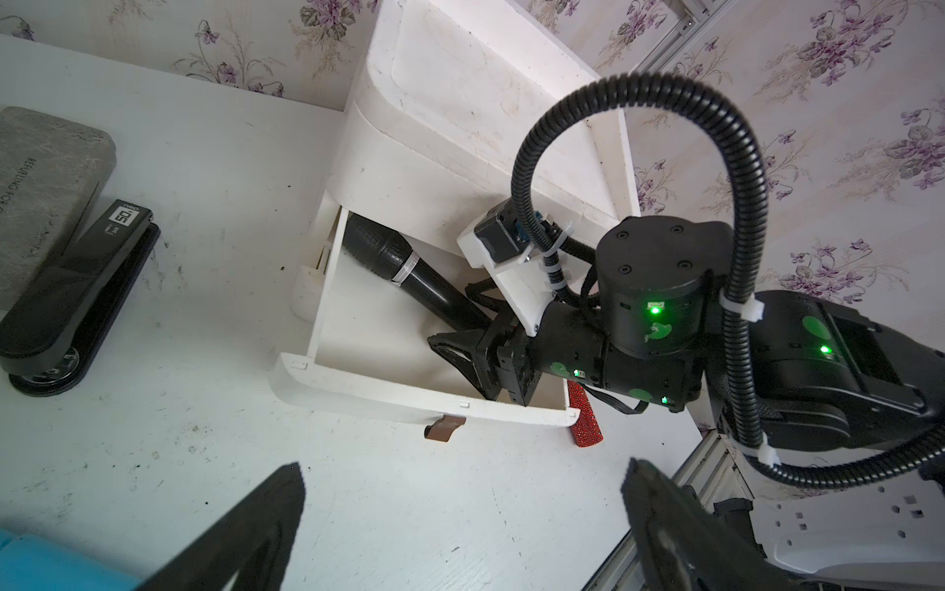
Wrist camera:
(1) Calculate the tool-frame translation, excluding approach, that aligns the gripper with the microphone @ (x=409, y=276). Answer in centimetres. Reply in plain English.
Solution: To center the microphone @ (x=409, y=276) on the tool axis, the gripper moves 5.3 centimetres left and 3.7 centimetres down.
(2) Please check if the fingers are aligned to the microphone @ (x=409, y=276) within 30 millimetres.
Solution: No.
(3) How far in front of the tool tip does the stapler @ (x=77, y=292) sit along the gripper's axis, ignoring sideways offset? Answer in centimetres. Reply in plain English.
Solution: Projected onto the approach axis, the distance from the fingertips to the stapler @ (x=77, y=292) comes to 14.6 centimetres.
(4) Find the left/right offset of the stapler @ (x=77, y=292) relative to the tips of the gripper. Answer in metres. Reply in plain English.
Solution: Lining my fingers up with the stapler @ (x=77, y=292) takes a sideways move of 0.276 metres left.
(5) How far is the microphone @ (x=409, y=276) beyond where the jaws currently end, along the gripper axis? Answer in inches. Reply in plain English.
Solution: The microphone @ (x=409, y=276) lies ahead of the gripper tips, along the gripper axis, by 8.4 inches.
